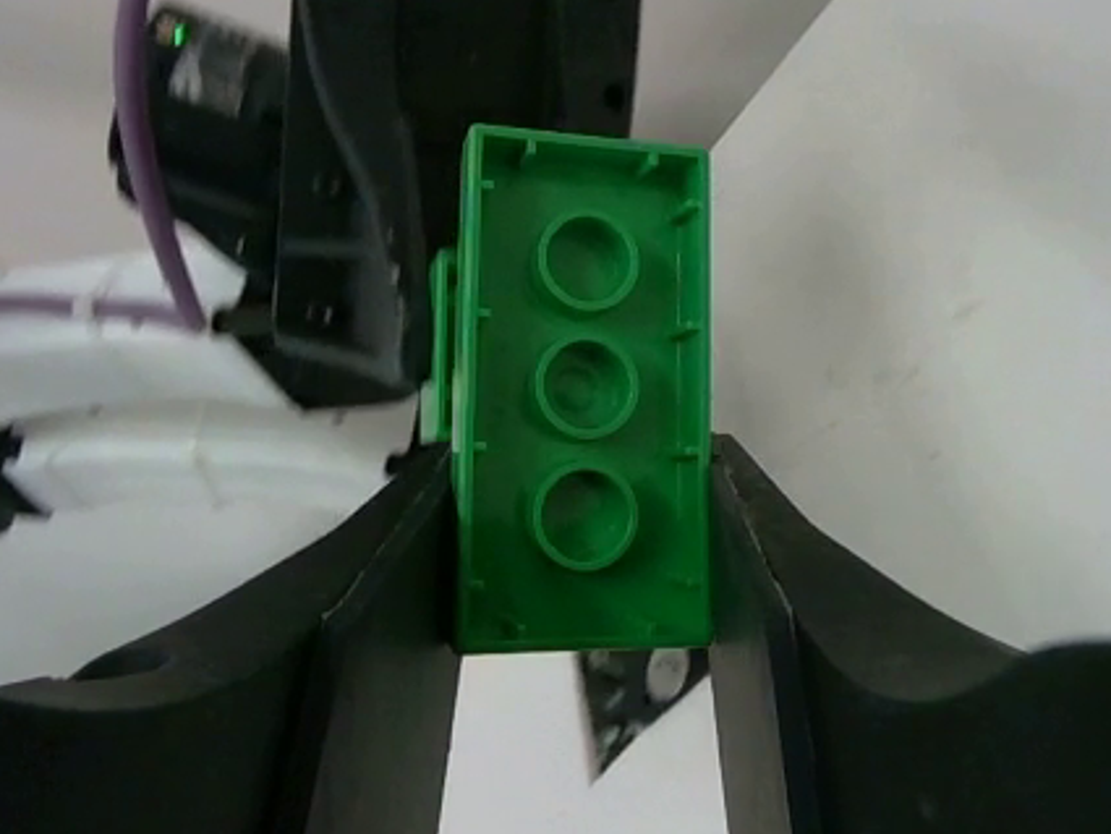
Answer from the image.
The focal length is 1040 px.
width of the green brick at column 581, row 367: 3cm
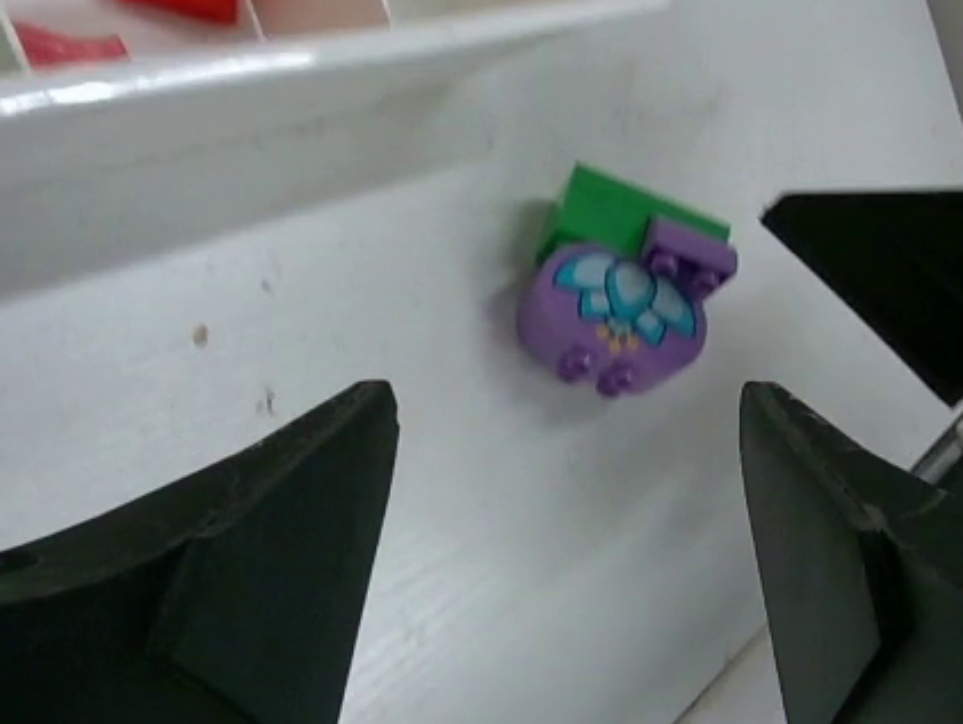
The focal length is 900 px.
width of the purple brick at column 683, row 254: 2cm
